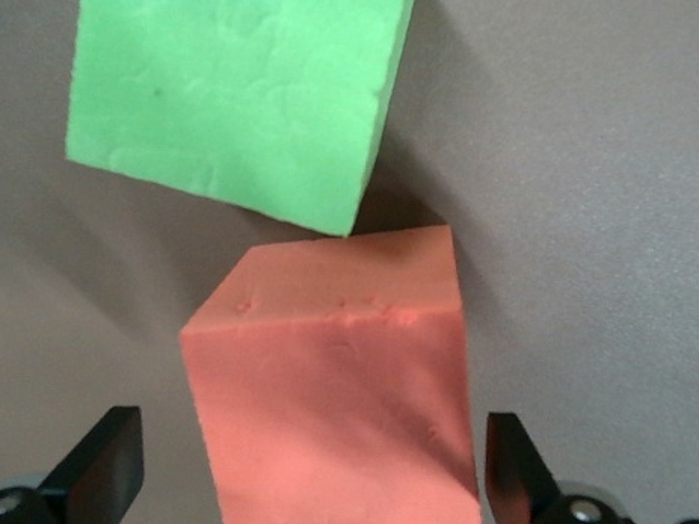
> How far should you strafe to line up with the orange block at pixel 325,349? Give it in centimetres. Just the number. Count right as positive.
0.5
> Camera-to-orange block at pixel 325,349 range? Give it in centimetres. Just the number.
12.3
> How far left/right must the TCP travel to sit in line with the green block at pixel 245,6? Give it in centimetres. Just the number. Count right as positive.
-0.9
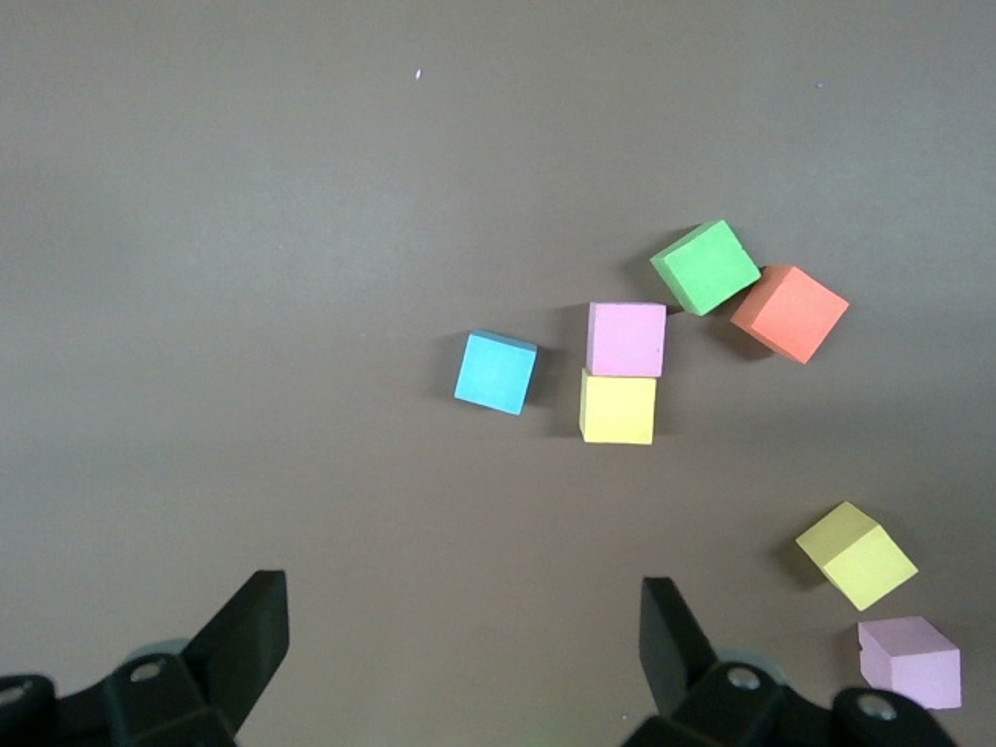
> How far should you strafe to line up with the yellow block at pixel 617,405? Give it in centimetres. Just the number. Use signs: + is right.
10.9
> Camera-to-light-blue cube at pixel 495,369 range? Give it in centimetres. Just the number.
53.4
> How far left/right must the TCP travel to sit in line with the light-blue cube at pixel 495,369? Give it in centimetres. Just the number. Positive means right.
0.3
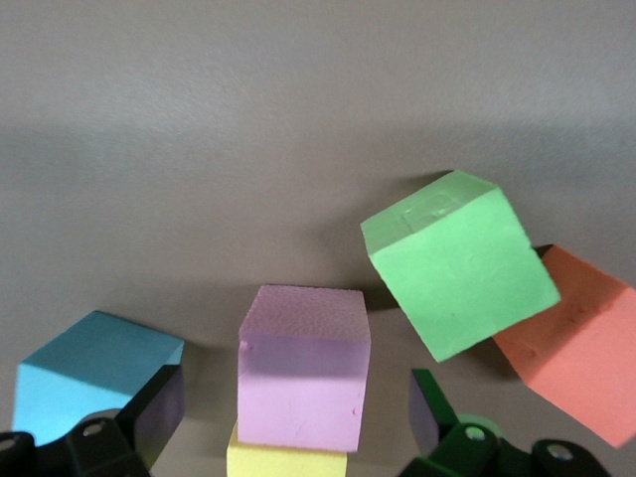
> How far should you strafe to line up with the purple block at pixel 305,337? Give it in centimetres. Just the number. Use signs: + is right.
0.3
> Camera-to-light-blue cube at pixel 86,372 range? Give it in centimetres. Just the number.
19.3
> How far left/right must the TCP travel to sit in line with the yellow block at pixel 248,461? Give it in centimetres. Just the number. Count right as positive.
-2.6
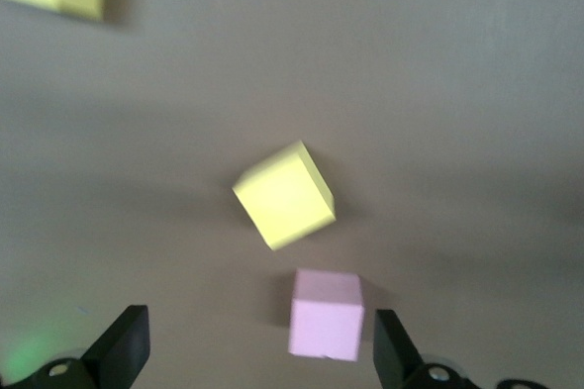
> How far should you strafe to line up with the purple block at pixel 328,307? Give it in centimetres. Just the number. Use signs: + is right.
4.8
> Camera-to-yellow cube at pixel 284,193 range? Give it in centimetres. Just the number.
31.9
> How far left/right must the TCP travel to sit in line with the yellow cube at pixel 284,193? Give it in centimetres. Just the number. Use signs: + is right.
0.9
